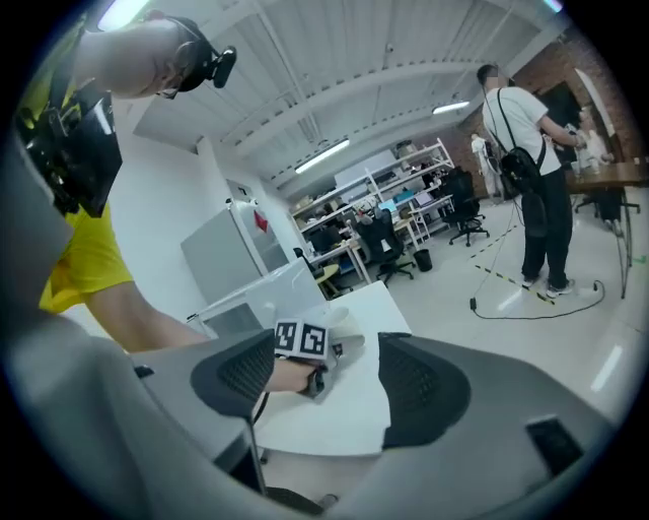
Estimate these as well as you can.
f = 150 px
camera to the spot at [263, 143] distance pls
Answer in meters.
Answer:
1.987 m
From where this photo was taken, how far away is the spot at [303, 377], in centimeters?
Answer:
24.6 cm
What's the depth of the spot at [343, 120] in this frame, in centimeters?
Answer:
218.6 cm
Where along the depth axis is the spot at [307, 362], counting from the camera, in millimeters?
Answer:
271 mm
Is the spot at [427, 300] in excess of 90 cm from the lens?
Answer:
Yes
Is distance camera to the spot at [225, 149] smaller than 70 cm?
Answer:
No
